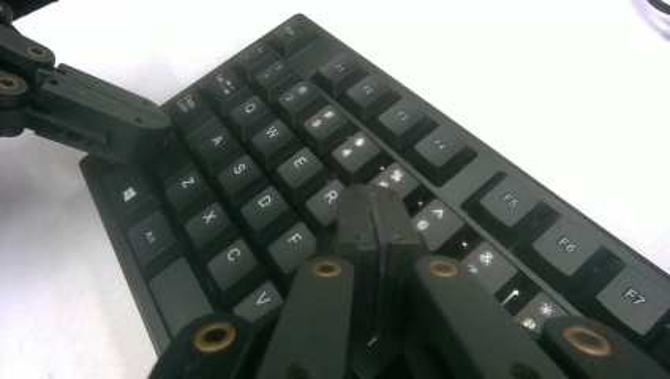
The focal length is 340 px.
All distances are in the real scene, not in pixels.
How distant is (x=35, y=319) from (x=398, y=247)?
150mm

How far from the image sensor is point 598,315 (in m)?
0.09

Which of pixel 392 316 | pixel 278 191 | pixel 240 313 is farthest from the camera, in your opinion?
pixel 278 191

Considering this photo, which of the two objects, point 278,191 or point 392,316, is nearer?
point 392,316

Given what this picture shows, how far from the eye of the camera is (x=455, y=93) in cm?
15.6

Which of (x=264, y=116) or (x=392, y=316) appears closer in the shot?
(x=392, y=316)

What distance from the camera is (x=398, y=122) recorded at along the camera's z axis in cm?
12.5

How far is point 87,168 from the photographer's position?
149 millimetres

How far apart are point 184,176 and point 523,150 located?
0.443 feet

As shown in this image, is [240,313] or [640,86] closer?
[240,313]

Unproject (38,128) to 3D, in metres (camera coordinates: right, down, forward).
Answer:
(-0.103, -0.021, 0.118)

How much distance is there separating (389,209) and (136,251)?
93 mm

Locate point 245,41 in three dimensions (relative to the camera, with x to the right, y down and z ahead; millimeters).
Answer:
(-52, -86, 199)

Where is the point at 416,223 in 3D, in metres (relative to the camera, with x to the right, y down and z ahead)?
(0.025, 0.010, 0.105)

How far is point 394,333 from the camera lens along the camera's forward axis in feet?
0.26

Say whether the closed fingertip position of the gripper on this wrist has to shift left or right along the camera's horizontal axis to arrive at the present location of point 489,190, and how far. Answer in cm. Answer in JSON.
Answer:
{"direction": "right", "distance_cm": 4.0}

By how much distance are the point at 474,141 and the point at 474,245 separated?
39mm

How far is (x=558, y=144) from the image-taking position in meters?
0.14

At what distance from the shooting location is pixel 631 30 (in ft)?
0.52

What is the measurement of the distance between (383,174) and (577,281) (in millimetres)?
62

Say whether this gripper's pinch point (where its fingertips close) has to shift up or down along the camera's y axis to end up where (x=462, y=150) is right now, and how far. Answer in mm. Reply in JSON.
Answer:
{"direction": "up", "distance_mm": 20}

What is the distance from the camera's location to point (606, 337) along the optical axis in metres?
0.05

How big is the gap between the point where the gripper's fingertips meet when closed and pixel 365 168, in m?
0.02

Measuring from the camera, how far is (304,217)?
0.12 m

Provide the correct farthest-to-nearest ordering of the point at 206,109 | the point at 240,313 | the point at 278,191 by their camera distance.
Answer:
1. the point at 206,109
2. the point at 278,191
3. the point at 240,313

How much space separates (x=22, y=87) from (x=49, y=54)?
0.88 inches

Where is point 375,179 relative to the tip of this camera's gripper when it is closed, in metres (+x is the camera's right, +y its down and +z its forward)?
(0.005, -0.010, 0.003)
